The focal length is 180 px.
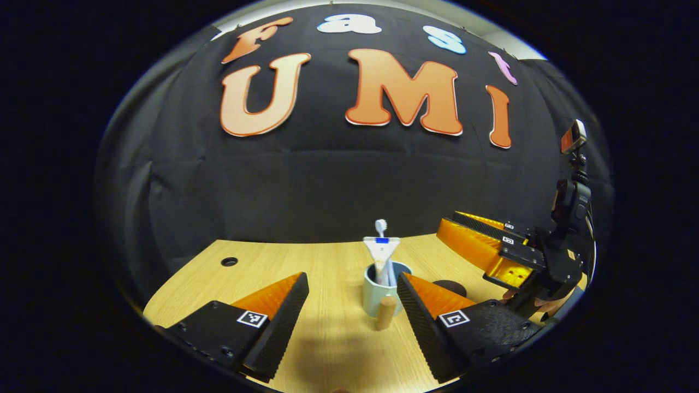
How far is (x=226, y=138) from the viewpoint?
16.96 inches

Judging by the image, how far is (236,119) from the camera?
0.410 m

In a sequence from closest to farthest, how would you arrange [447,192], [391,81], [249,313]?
1. [249,313]
2. [391,81]
3. [447,192]

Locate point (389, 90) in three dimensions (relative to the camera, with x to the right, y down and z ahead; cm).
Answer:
(11.4, -36.0, 40.0)

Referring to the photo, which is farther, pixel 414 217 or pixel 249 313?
pixel 414 217

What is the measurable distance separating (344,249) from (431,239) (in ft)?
1.064

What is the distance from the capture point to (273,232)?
56.1 centimetres

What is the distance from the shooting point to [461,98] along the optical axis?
41.9cm

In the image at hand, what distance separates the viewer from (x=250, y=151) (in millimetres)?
455

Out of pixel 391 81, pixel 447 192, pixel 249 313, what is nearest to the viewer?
pixel 249 313

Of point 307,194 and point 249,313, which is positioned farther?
point 307,194

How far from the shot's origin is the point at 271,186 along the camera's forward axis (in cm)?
50.0

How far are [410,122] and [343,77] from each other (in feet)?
0.818

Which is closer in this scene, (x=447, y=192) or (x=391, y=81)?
(x=391, y=81)

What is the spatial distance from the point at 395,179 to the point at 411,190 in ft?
0.236

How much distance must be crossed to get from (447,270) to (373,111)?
547mm

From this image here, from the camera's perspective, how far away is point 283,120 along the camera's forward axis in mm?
425

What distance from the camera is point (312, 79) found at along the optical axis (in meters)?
0.382

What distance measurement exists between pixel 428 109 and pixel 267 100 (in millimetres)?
484

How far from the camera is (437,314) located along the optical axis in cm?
7.2

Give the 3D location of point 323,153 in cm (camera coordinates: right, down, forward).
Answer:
(-7.6, -15.0, 47.2)

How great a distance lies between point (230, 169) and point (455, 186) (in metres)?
0.765

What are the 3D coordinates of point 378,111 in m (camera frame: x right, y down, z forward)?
(0.079, -0.282, 0.426)
